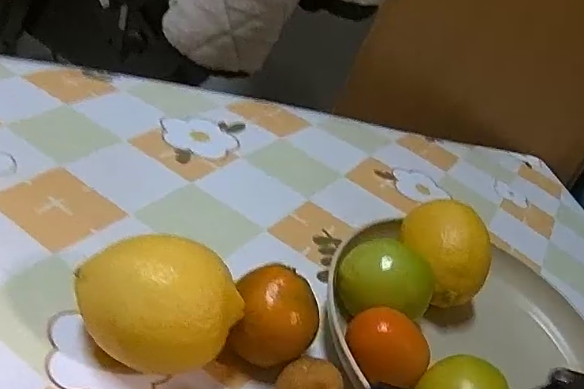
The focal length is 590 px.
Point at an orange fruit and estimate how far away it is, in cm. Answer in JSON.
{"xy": [388, 346], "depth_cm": 25.8}
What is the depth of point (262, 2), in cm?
72.7
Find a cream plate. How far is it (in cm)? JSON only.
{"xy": [544, 327], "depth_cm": 35.0}
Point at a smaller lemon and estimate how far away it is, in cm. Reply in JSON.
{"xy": [448, 252], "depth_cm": 30.4}
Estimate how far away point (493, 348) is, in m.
0.325
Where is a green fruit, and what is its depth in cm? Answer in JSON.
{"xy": [385, 278], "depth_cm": 28.2}
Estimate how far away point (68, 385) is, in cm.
22.7
